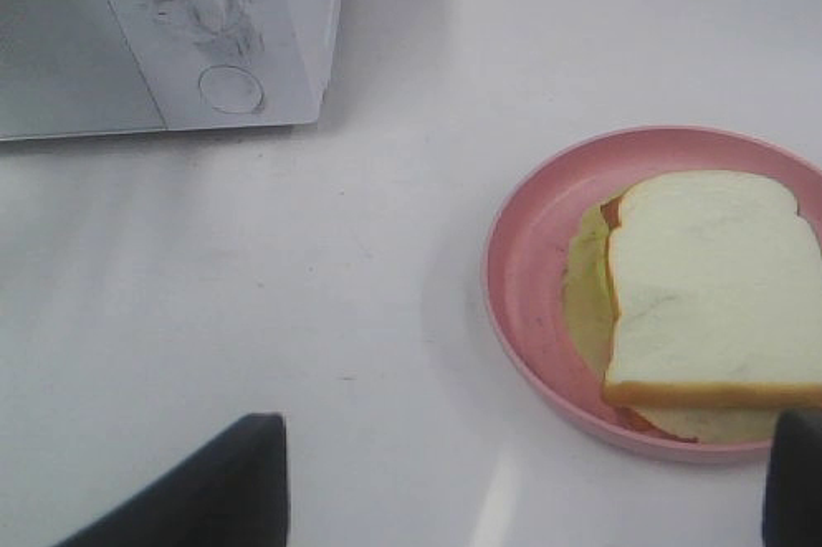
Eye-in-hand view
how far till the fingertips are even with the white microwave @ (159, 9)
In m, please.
0.346 m
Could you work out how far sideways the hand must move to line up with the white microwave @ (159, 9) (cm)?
18.2 cm left
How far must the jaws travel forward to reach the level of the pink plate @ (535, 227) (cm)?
33.5 cm
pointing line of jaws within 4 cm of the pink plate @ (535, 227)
no
